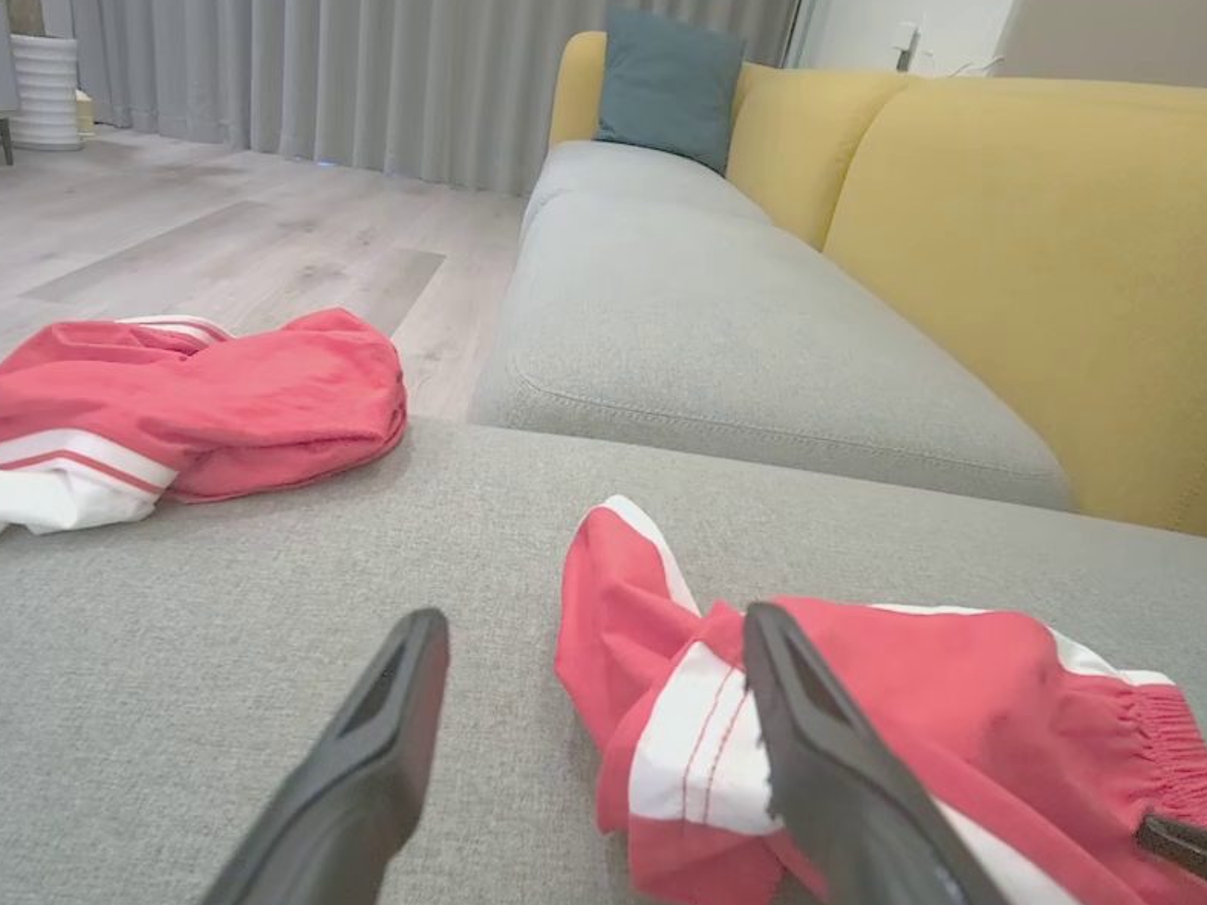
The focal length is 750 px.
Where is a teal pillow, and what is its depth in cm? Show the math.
Position in the image: (669, 60)
Opposite edges: (604, 80), (732, 100)
Apparent size = sqrt((732 - 604)^2 + (100 - 80)^2) = 130 px
Physical size ≈ 43.2 cm
Distance = focal length * physical size / apparent size = 750 * 43.2 / 130 = 249.2 cm
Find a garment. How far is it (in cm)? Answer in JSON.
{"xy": [138, 407], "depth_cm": 30.5}
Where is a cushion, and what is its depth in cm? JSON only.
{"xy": [689, 338], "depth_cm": 70.8}
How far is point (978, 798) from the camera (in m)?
0.17
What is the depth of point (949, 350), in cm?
100.0
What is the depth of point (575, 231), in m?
1.10
